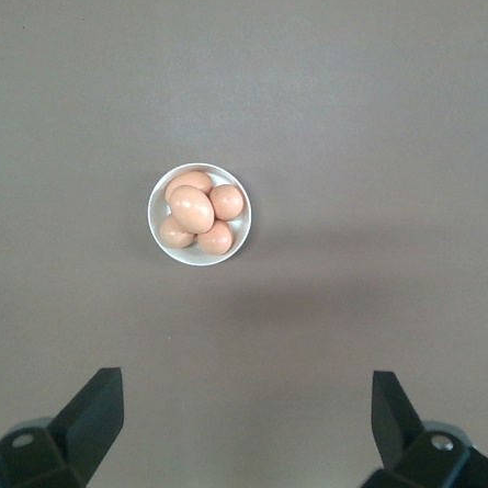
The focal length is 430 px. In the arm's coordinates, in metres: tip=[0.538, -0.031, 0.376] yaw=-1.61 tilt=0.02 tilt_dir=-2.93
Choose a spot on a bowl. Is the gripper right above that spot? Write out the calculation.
Bowl: at (191, 254)
Where the gripper would land: (267, 234)
Gap right in the image ≈ -0.090 m
Gap up in the image ≈ -0.018 m
Image right, in the arm's axes = (cos(yaw), sin(yaw)) = (cos(-1.61), sin(-1.61)) = (-0.039, -0.999)
Image up, in the arm's axes = (-sin(yaw), cos(yaw)) = (0.999, -0.039)
Move = gap right × image right + gap up × image up = -0.090 × (-0.039, -0.999) + (-0.018) × (0.999, -0.039) = (-0.014, 0.091) m
Goal = tip + move = (0.538, -0.031) + (-0.014, 0.091) = (0.524, 0.060) m
Distance to move = √((-0.014)² + 0.091²) = 0.092 m
Lined up (within 0.02 m)? 0.092 ≥ 0.02, so no
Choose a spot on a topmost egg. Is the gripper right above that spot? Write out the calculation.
Topmost egg: at (197, 180)
Where the gripper would land: (267, 234)
Gap right in the image ≈ -0.080 m
Gap up in the image ≈ 0.070 m
Image right, in the arm's axes = (cos(yaw), sin(yaw)) = (cos(-1.61), sin(-1.61)) = (-0.039, -0.999)
Image up, in the arm's axes = (-sin(yaw), cos(yaw)) = (0.999, -0.039)
Move = gap right × image right + gap up × image up = -0.080 × (-0.039, -0.999) + 0.070 × (0.999, -0.039) = (0.073, 0.077) m
Goal = tip + move = (0.538, -0.031) + (0.073, 0.077) = (0.611, 0.046) m
Distance to move = √(0.073² + 0.077²) = 0.106 m
Lined up (within 0.02 m)? 0.106 ≥ 0.02, so no
